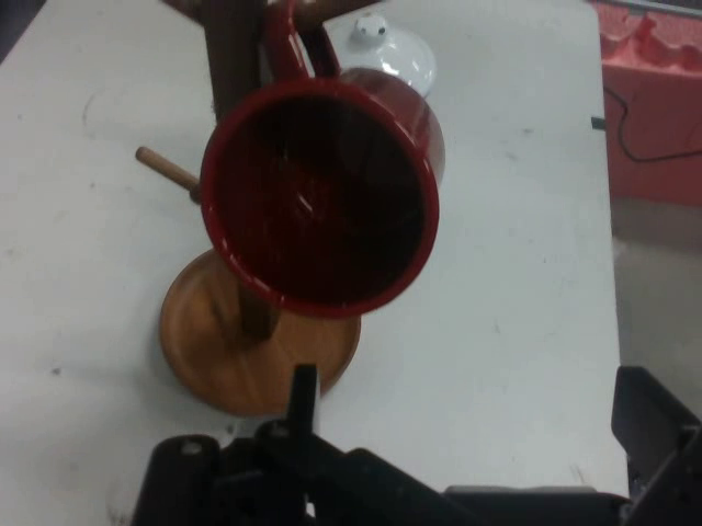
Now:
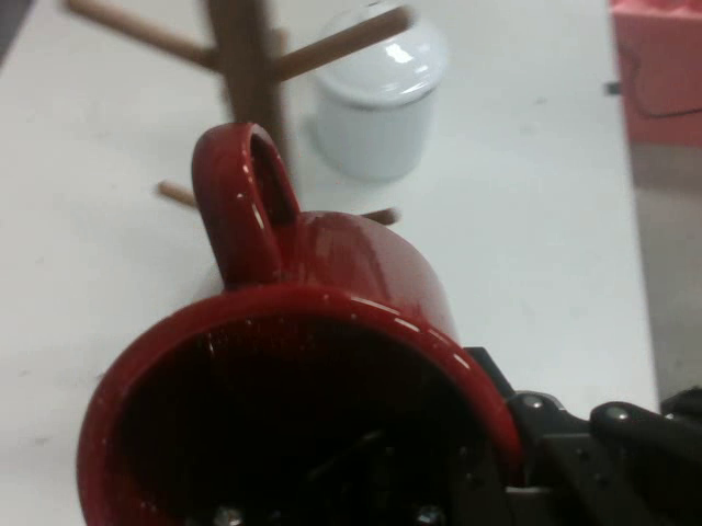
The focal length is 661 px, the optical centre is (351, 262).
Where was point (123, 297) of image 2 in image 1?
[98, 290]
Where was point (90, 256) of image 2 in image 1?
[69, 249]
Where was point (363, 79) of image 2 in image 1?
hidden
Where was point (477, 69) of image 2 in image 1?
[468, 98]
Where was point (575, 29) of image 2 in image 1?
[565, 67]
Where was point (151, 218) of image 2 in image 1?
[135, 216]
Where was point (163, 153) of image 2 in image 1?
hidden
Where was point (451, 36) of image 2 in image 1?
[444, 66]
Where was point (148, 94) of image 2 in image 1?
[144, 100]
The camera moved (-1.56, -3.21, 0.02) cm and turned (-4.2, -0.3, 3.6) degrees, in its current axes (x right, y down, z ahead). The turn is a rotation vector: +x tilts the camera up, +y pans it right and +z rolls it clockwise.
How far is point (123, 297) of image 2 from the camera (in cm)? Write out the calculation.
Match in image 1: (98, 290)
Lens distortion: small
With the camera's turn undone = (98, 290) rotated by (4.2, 0.3, -3.6) degrees = (103, 257)
Disparity in y = 257 - 297 = -40 px
Pixels from centre = 257 - 262 = -5 px
Depth = (focal length * move down - pixels from centre * move ahead) / disparity = (661 * (-3.21) - (-5) * 0.02) / (-40) = (-2121.81 - (-0.1)) / (-40) = -2121.71 / (-40) = 53.0 cm
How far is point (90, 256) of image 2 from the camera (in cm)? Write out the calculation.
Match in image 1: (69, 249)
Lens distortion: small
With the camera's turn undone = (69, 249) rotated by (4.2, 0.3, -3.6) degrees = (70, 218)
Disparity in y = 218 - 256 = -38 px
Pixels from centre = 218 - 262 = -44 px
Depth = (focal length * move down - pixels from centre * move ahead) / disparity = (661 * (-3.21) - (-44) * 0.02) / (-38) = (-2121.81 - (-0.88)) / (-38) = -2120.93 / (-38) = 55.8 cm
